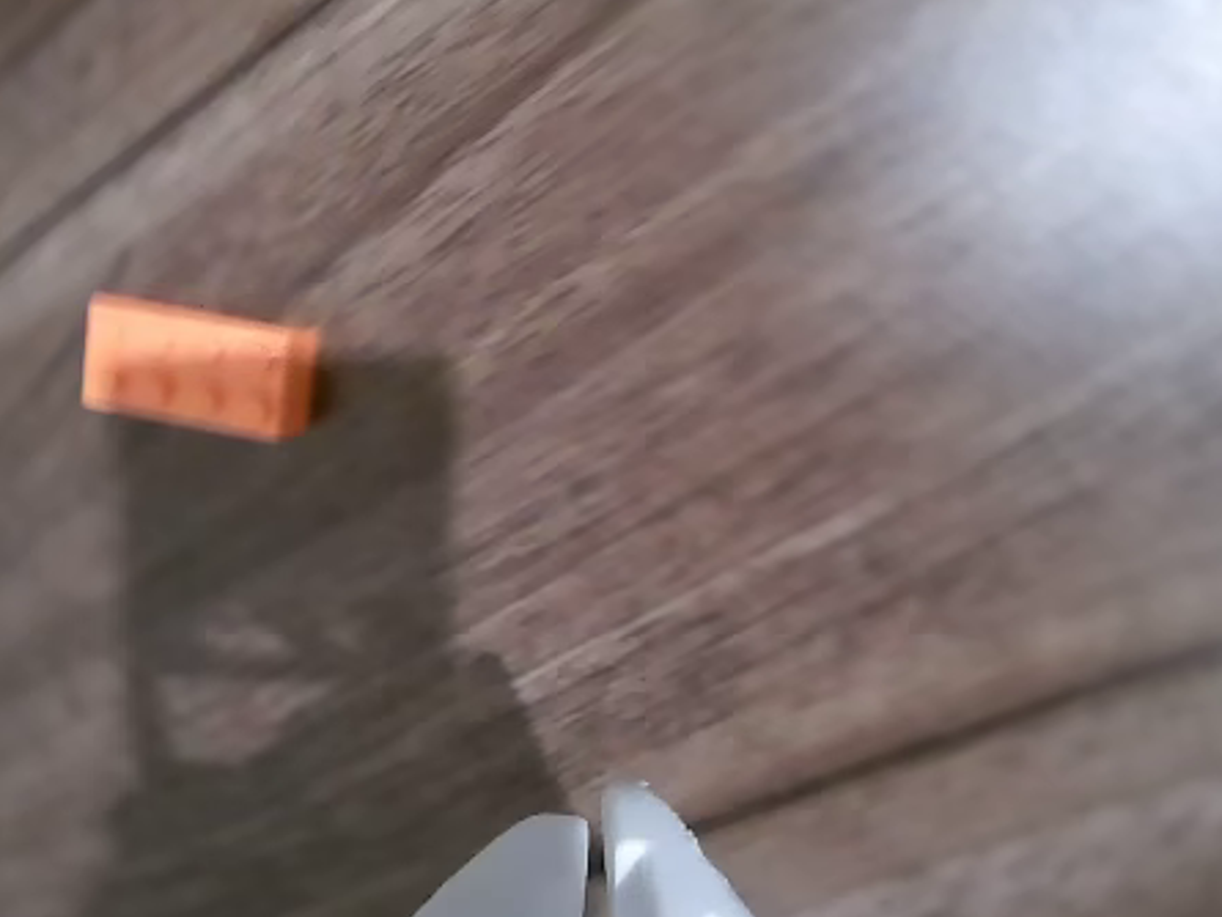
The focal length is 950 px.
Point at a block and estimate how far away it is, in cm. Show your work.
Position in the image: (201, 363)
Edge pixels: (86, 350), (316, 389)
Apparent size = sqrt((316 - 86)^2 + (389 - 350)^2) = 233 px
Actual size: about 3.8 cm
Depth = focal length * actual size / apparent size = 950 * 3.8 / 233 = 15.5 cm
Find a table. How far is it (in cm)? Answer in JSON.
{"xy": [1000, 306], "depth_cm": 12.9}
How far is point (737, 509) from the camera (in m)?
0.140
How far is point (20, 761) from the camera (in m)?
0.182
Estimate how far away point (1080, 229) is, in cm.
12.6
